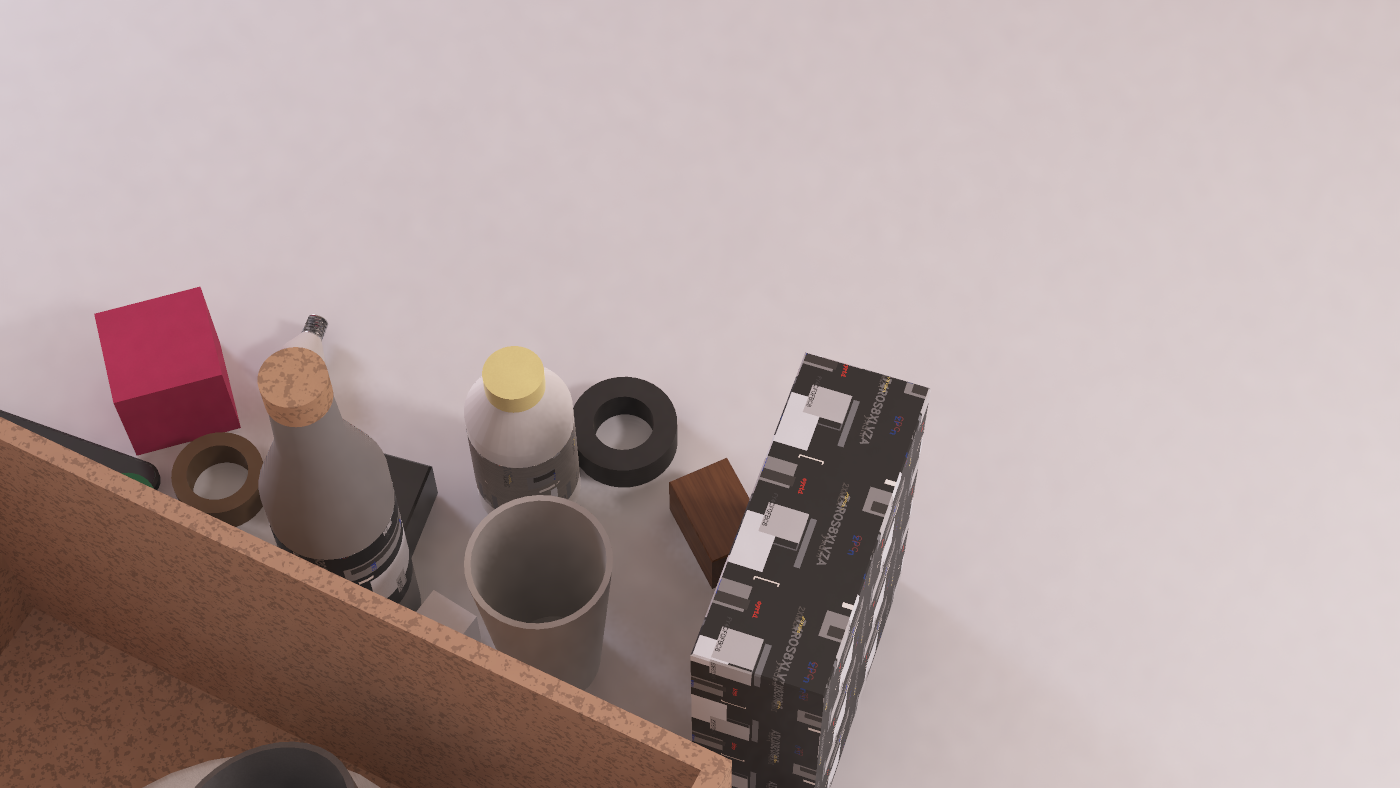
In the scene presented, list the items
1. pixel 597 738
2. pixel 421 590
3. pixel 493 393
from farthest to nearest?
pixel 421 590 > pixel 493 393 > pixel 597 738

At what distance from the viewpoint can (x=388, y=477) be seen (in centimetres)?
108.6

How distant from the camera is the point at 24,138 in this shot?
1.354m

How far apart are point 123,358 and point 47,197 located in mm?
167

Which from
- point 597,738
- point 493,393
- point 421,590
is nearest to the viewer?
point 597,738

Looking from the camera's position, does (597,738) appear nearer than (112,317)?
Yes

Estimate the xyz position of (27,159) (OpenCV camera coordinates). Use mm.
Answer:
(-384, -134, 1346)

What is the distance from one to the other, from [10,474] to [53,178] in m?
0.347

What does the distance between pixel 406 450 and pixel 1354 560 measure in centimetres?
49.8

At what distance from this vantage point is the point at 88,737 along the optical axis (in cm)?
116.7

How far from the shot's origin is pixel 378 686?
1.036 metres

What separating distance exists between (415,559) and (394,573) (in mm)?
82

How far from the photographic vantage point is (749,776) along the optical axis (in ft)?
3.521

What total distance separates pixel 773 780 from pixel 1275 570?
31.2 centimetres

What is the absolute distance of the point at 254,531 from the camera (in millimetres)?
1227

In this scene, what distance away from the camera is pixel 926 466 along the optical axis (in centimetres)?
124.4

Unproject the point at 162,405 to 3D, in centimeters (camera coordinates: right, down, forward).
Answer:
(-27.7, 0.6, 121.6)

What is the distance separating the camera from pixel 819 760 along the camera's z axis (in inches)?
40.89

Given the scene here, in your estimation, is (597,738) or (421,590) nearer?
(597,738)

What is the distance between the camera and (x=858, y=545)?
1002mm

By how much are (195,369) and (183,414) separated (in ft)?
0.104

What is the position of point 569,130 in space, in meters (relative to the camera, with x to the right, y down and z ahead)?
(-0.075, -0.151, 1.355)
